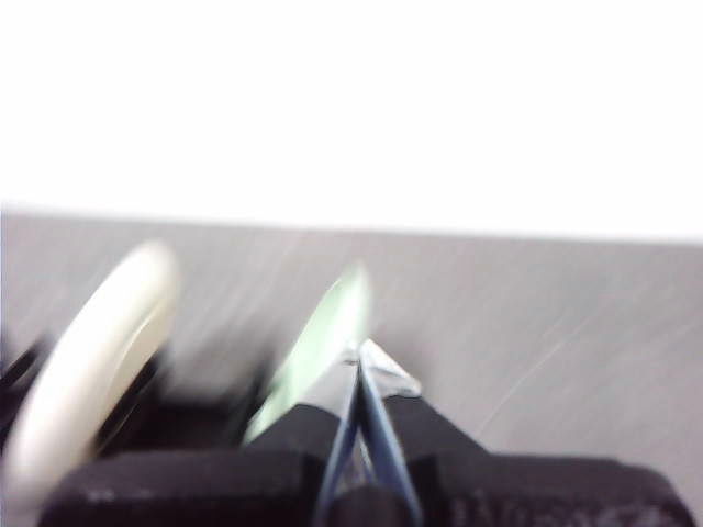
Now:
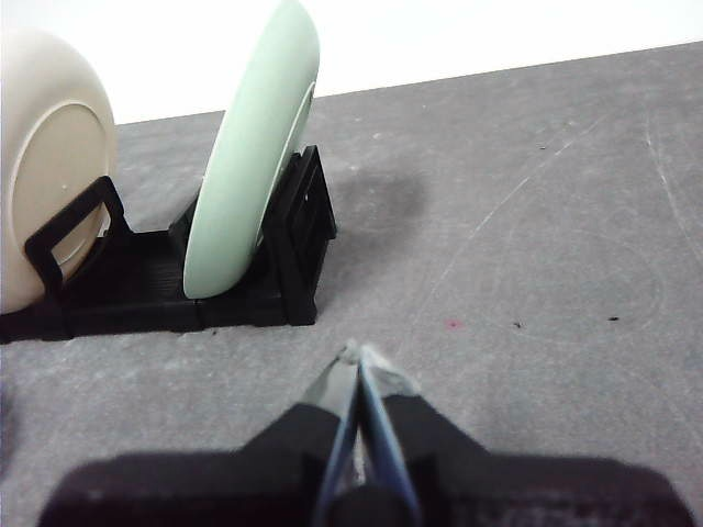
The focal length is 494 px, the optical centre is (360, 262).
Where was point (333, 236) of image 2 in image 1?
hidden
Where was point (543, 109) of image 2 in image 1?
[541, 294]
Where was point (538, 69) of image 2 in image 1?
[541, 237]
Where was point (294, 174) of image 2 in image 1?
hidden
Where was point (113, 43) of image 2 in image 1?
[164, 145]
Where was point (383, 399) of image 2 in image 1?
on the gripper
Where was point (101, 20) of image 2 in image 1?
[157, 125]
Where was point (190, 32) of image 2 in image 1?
[237, 150]
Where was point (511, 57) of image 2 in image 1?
[519, 221]
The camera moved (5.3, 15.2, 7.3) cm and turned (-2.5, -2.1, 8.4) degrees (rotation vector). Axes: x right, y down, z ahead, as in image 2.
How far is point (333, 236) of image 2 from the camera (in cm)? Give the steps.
In image 1: hidden, so can't triangulate
Depth ≈ 42.1 cm
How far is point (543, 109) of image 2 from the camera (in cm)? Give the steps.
In image 1: (541, 294)
Lens distortion: small
Corrected for the turn = (541, 294) rotated by (2.5, 2.1, -8.4) degrees = (563, 244)
Shift in y = 244 − 109 = 135 px
Pixels from centre = 244 − 262 = -18 px
Depth = (focal length × move down − pixels from centre × move ahead) / shift = (494 × 15.2 − (-18) × 7.3) / 135 = (7508.8 − (-131.4)) / 135 = 7640.2 / 135 = 56.6 cm
